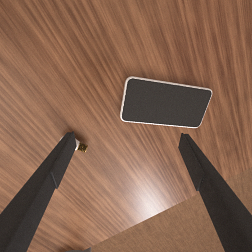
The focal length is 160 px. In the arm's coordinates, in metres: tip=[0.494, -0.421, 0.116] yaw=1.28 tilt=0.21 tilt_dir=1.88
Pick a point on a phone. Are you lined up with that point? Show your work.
Phone: at (163, 102)
Going straight down, the gripper lands at: (112, 97)
Offset right in the image ≈ 0.078 m
Offset up in the image ≈ -0.009 m
Image right, in the arm's axes = (cos(yaw), sin(yaw)) = (cos(1.28), sin(1.28)) = (0.287, 0.958)
Image up, in the arm's axes = (-sin(yaw), cos(yaw)) = (-0.958, 0.287)
Move = offset right * image right + offset up * image up = 0.078 * (0.287, 0.958) + (-0.009) * (-0.958, 0.287) = (0.031, 0.072) m
New position = tip + move = (0.494, -0.421) + (0.031, 0.072) = (0.525, -0.349) m
Distance to move = sqrt(0.031^2 + 0.072^2) = 0.078 m
Lined up (within 0.02 m)? 0.078 >= 0.02, so no
